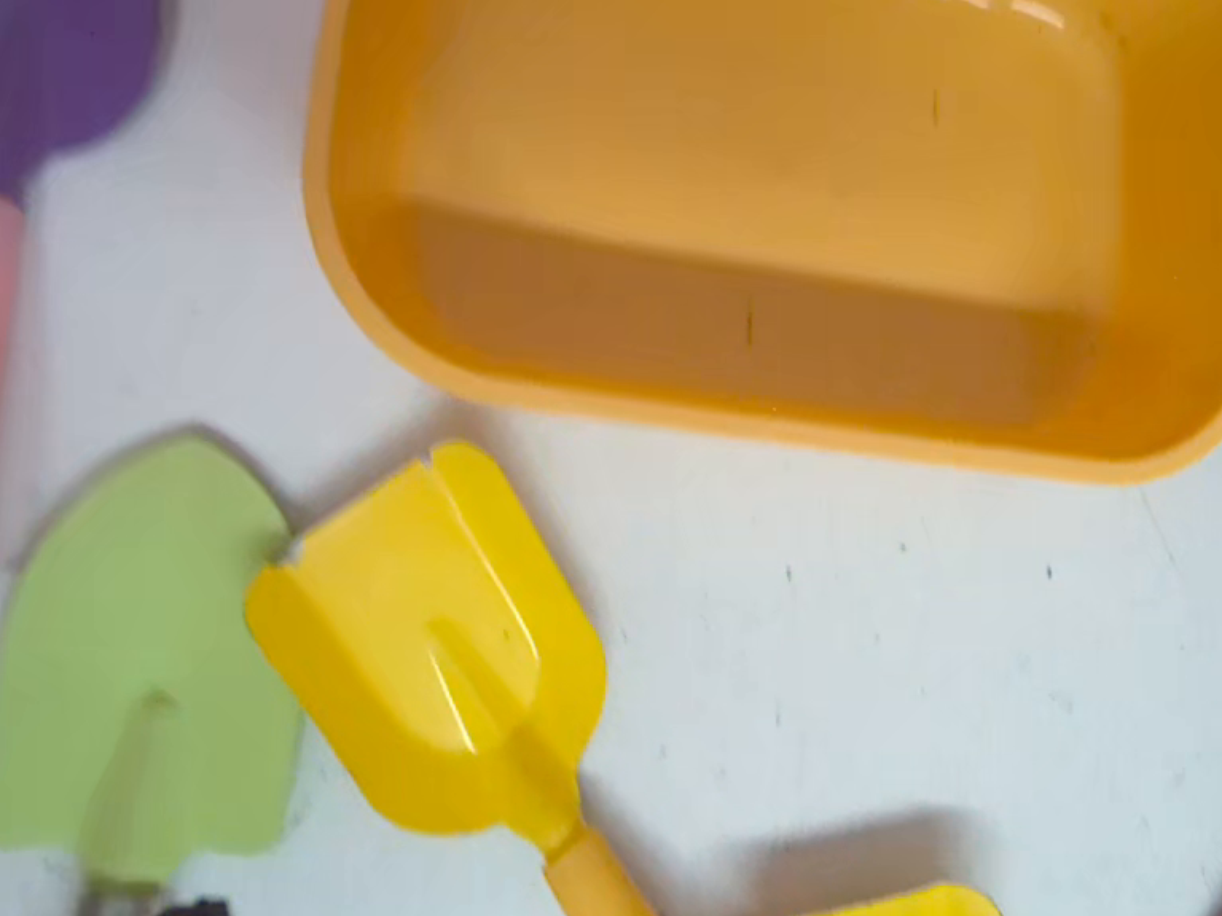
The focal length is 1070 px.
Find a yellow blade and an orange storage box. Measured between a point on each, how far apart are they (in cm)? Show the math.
Yellow blade: at (424, 631), depth: about 27.8 cm
Orange storage box: at (795, 93), depth: about 33.0 cm
Offset in the image plane: about 17.5 cm
Depth offset = 33.0 - 27.8 = 5.2 cm
Total distance = sqrt(offset in the image plane^2 + depth offset^2) = sqrt(17.5^2 + 5.2^2) = 18.3 cm
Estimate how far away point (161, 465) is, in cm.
27.9
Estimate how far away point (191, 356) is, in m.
0.288
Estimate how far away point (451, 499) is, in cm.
28.5
